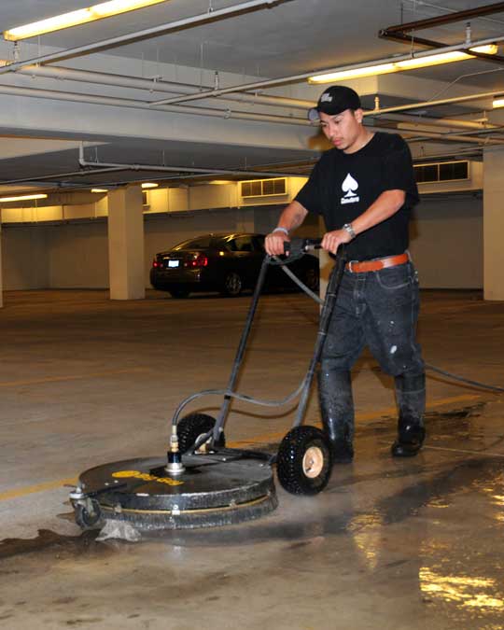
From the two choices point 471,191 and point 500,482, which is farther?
point 471,191

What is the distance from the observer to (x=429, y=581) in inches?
129

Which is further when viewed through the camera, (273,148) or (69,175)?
(69,175)

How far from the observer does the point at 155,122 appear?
1310 centimetres

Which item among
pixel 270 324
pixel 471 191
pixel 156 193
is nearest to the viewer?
pixel 270 324

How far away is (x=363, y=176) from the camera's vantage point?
4.86 m

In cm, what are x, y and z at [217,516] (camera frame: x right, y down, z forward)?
(-14, 80, 392)

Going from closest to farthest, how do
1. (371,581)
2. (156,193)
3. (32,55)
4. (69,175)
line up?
(371,581)
(32,55)
(69,175)
(156,193)

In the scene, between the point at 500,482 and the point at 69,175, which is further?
the point at 69,175

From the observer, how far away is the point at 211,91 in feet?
35.3

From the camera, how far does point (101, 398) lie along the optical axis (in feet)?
25.0

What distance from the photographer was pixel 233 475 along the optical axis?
163 inches

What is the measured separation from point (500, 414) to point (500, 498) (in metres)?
2.30

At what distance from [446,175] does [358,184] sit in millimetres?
17987

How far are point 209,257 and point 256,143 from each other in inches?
309

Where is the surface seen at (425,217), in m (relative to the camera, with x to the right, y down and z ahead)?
(4.42, -2.48, 25.14)

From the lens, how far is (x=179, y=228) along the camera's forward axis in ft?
97.2

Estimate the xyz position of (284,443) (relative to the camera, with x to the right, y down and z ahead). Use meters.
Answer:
(0.14, 0.56, 4.29)

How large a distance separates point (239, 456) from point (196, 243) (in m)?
18.6

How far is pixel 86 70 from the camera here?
1120 centimetres

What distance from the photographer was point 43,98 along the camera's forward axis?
11531 millimetres

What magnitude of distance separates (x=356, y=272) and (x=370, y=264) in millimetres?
90

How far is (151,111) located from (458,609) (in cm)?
1089
